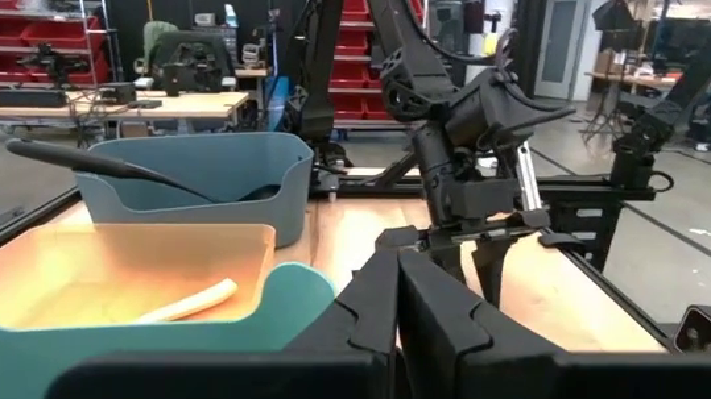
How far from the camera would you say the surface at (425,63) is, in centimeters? 49.1 centimeters
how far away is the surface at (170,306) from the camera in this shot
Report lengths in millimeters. 423 millimeters
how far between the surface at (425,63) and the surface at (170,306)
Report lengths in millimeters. 378 millimeters
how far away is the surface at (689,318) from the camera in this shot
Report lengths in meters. 0.368 meters
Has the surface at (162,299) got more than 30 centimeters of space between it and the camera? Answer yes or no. yes
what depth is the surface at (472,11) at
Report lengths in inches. 153.9 inches
